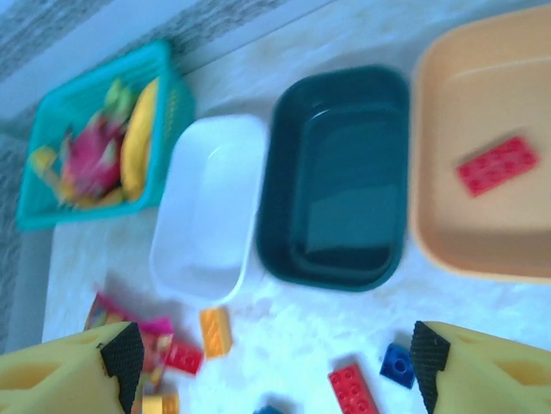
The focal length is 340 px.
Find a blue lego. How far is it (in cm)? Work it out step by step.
Pixel: (397, 368)
Edges: (393, 380), (407, 351)
Apparent size = √((407 − 393)² + (380 − 351)²) = 32 px
Real size ≈ 3.2 cm
Depth = focal length × real size / apparent size = 340 × 3.2 / 32 = 34.0 cm
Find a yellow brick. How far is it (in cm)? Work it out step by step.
Pixel: (213, 319)
Edges: (202, 334), (229, 330)
Apparent size = √((229 − 202)² + (334 − 330)²) = 27 px
Real size ≈ 3.6 cm
Depth = focal length × real size / apparent size = 340 × 3.6 / 27 = 45.3 cm
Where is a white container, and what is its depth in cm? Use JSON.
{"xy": [209, 204], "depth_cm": 52.2}
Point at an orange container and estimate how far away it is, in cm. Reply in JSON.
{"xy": [483, 86], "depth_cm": 36.4}
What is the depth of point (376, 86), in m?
0.385
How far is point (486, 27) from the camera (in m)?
0.322
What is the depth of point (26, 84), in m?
0.621
